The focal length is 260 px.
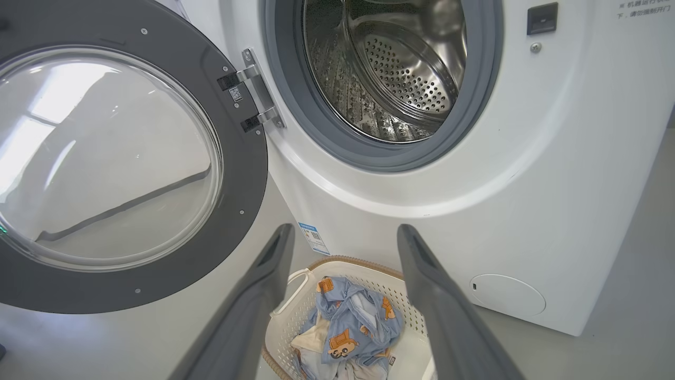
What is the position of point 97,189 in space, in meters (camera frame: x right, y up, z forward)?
(-0.336, 0.001, 0.358)

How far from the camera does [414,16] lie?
0.506 meters

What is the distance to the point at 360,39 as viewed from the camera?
1.876 feet

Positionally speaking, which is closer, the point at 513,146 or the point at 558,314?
the point at 513,146

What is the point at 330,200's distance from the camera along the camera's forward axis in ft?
1.621

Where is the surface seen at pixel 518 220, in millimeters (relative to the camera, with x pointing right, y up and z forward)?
(213, -36, 299)

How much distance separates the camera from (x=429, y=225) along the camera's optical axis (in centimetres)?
39.0

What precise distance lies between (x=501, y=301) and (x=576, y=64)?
346mm

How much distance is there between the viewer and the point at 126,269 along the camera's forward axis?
1.234ft

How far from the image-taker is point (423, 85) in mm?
576

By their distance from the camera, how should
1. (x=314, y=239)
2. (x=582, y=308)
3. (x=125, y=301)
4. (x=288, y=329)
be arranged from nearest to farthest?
(x=582, y=308) → (x=125, y=301) → (x=288, y=329) → (x=314, y=239)

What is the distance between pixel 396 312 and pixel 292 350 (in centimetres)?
19.1

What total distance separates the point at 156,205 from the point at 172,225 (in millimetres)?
39

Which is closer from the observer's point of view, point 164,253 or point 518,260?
point 518,260

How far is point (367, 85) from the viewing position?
2.025 ft

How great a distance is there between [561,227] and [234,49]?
0.500m

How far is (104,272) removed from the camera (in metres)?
0.362

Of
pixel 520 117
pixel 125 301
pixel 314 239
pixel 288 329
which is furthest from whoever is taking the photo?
pixel 314 239

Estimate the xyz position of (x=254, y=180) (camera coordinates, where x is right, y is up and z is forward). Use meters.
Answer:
(-0.141, 0.017, 0.451)

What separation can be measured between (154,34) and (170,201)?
0.232 metres

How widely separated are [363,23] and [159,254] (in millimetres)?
586

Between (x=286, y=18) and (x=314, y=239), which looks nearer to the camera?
(x=286, y=18)

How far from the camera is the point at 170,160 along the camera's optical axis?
15.12 inches
